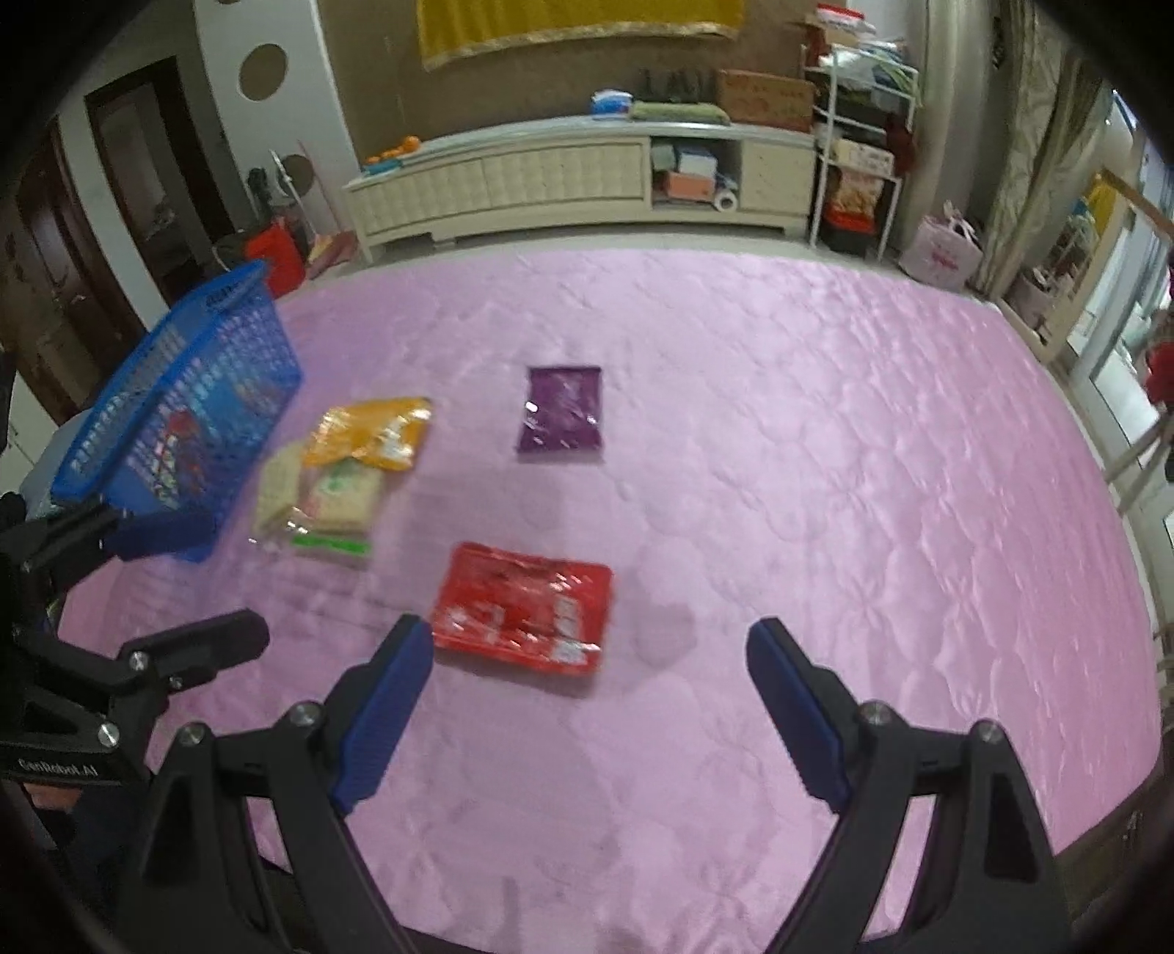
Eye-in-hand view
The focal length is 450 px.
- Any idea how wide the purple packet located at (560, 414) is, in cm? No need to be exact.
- 5 cm
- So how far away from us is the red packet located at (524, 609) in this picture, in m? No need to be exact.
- 0.22 m
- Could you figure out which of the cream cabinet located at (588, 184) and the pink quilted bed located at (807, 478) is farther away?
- The cream cabinet
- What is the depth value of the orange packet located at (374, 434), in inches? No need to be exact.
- 11 in
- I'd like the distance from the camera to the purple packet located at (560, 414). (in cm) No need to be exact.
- 30 cm
